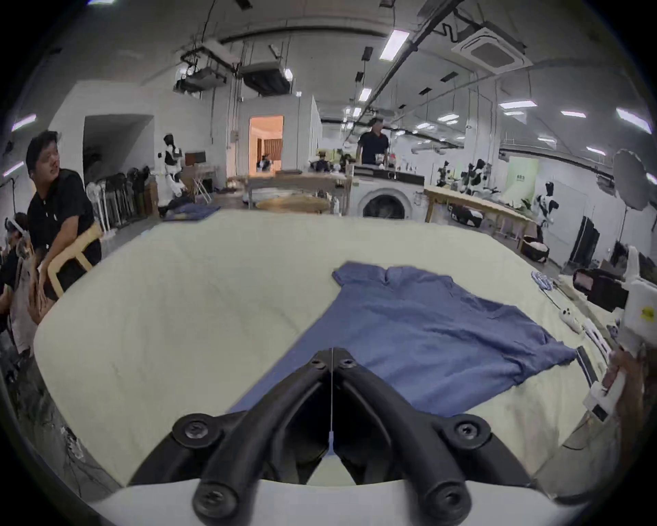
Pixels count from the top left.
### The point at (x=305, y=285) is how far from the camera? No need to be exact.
0.43 m

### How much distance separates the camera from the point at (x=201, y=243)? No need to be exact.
0.58 m

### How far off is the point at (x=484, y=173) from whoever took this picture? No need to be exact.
3.00 m

